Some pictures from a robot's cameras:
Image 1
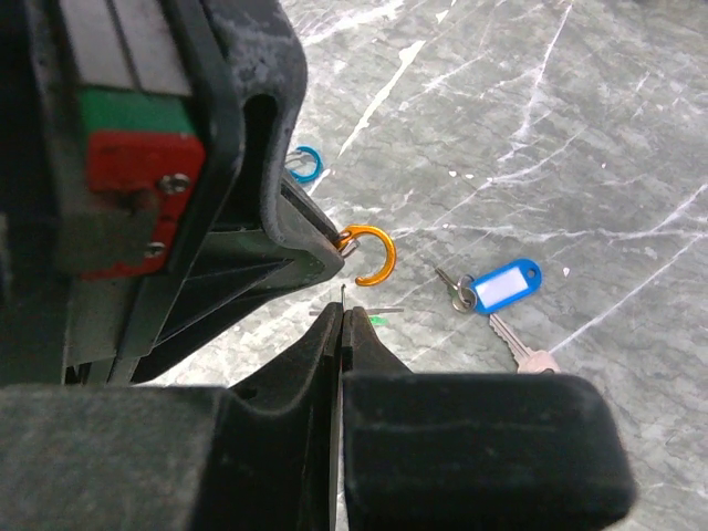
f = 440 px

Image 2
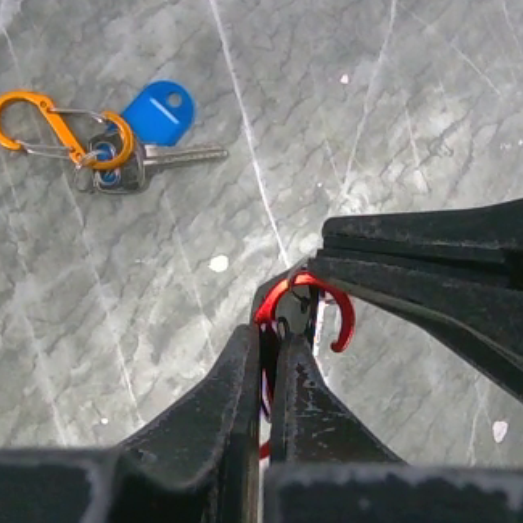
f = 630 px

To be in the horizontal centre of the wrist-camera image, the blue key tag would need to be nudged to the right.
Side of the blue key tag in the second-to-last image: right.
